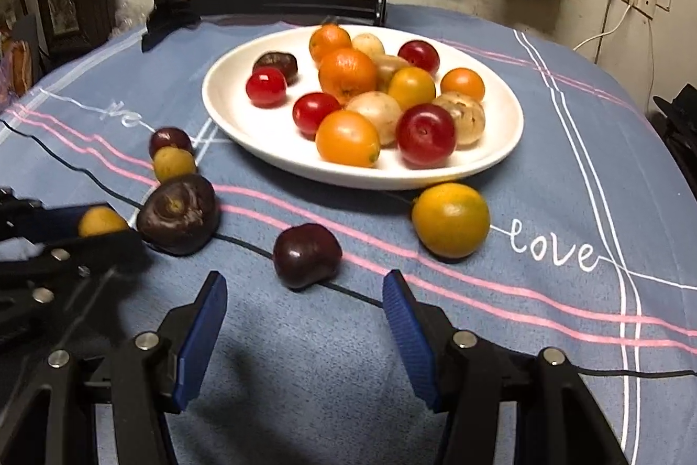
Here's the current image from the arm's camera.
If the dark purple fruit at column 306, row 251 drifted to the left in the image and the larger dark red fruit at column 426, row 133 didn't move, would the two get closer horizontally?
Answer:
No.
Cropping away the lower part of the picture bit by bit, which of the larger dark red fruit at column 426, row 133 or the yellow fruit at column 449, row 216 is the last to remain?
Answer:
The larger dark red fruit.
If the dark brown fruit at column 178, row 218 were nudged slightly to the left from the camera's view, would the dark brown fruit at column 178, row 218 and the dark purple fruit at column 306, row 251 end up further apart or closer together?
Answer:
Further apart.
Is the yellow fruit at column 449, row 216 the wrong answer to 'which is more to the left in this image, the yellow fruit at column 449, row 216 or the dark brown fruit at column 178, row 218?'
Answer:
Yes.
